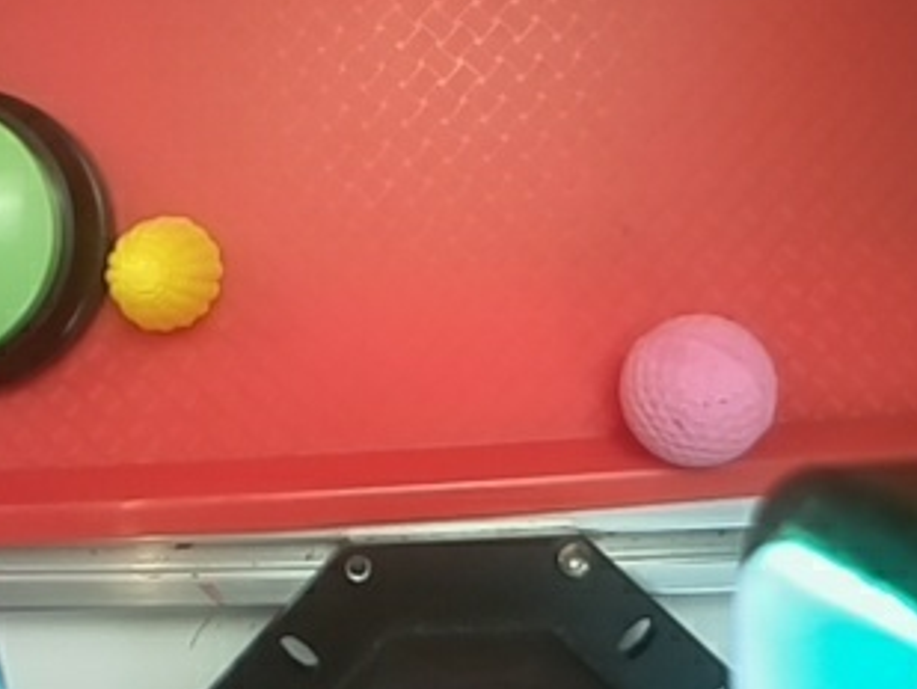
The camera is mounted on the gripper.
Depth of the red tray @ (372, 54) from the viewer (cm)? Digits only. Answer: 29.4
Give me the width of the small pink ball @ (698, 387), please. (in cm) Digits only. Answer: 4.3
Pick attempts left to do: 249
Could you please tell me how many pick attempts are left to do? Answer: 249 pick attempts
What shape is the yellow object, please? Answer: It is round with ridged, scalloped edges.
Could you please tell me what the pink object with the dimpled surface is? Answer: It looks like a textured ball.
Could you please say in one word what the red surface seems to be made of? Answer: Plastic
